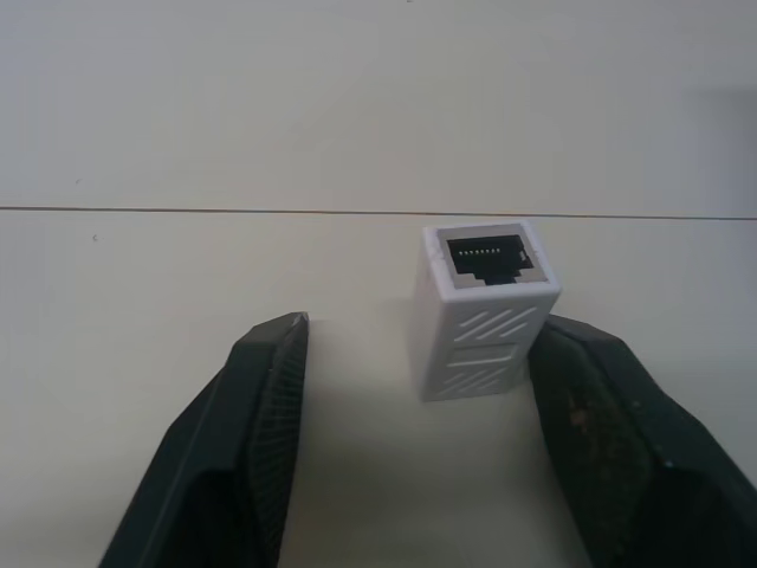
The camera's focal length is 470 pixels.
- true width of the white coupler (meters): 0.026
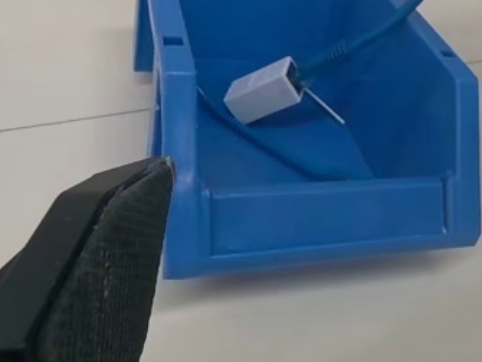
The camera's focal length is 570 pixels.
- true width of the coupler (meters): 0.023
